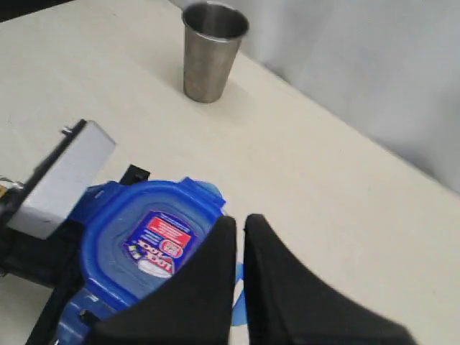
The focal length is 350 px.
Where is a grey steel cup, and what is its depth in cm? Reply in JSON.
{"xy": [216, 28], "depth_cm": 49.1}
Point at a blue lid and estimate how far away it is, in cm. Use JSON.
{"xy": [154, 224], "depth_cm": 22.2}
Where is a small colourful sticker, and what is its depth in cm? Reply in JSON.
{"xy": [159, 244], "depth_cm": 21.4}
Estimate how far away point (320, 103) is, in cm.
59.4
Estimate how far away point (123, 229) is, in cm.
21.7
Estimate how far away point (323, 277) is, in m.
0.406
